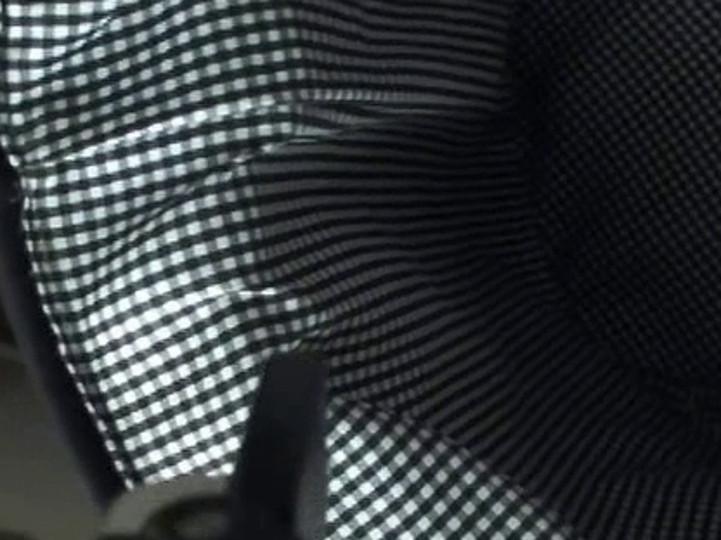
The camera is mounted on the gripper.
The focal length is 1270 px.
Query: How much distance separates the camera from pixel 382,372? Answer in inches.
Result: 17.2
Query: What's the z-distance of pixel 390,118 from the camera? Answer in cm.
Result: 49.7
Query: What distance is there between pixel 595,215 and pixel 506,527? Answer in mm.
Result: 371
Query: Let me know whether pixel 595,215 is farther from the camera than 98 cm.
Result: No
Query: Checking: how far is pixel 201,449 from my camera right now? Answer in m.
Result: 0.412
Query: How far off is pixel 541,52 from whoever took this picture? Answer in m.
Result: 0.748
